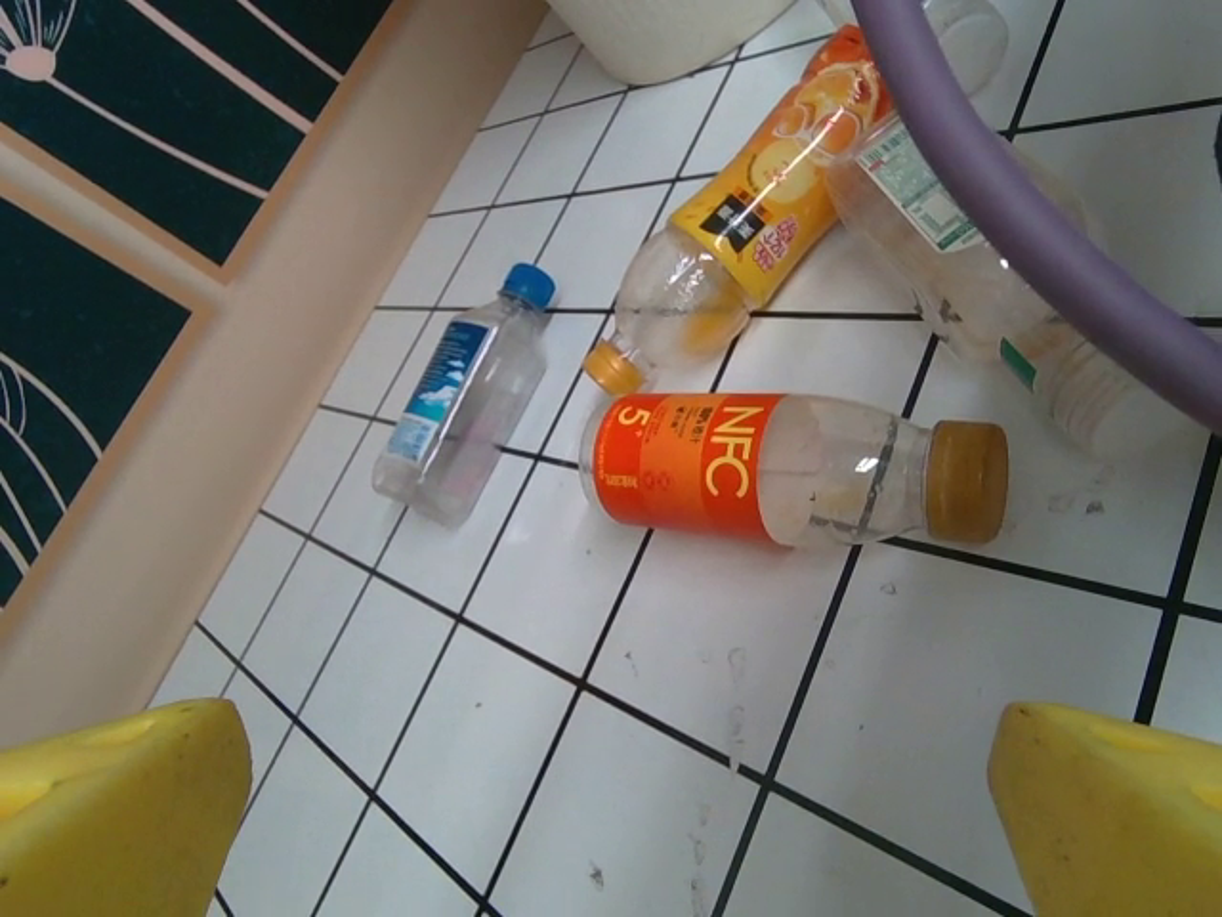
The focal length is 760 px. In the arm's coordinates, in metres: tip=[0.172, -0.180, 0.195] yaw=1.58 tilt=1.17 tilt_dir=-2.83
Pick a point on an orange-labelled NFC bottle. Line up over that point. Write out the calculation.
Orange-labelled NFC bottle: pixel (764, 470)
Where the gripper would land: (988, 880)
Gap right in the image ≈ -0.028 m
Gap up in the image ≈ 0.125 m
Image right, in the arm's axes = (cos(yaw), sin(yaw)) = (cos(1.58), sin(1.58)) = (-0.009, 1.000)
Image up, in the arm's axes = (-sin(yaw), cos(yaw)) = (-1.000, -0.009)
Move = gap right · image right + gap up · image up = -0.028 · (-0.009, 1.000) + 0.125 · (-1.000, -0.009) = (-0.125, -0.029) m
Target = tip + move = (0.172, -0.180) + (-0.125, -0.029) = (0.047, -0.209) m
Length of the move = √((-0.125)² + (-0.029)²) = 0.128 m
Lined up before the move (within 0.02 m)? 0.128 ≥ 0.02, so no
